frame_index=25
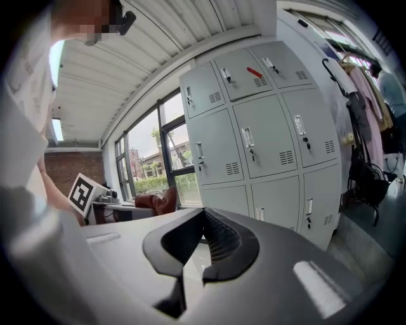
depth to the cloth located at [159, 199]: 14.4 centimetres
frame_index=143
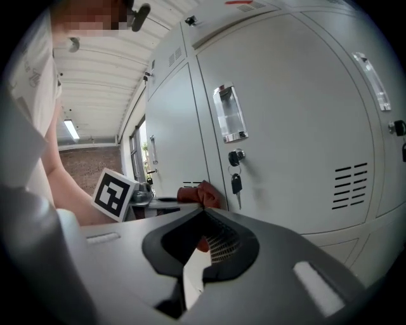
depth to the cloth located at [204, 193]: 17.0 centimetres
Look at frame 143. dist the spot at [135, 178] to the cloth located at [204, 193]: 411.4 centimetres
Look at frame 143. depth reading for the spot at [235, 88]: 13.1 centimetres
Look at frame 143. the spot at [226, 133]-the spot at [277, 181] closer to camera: The spot at [277, 181]
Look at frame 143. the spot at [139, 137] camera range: 264.2 centimetres
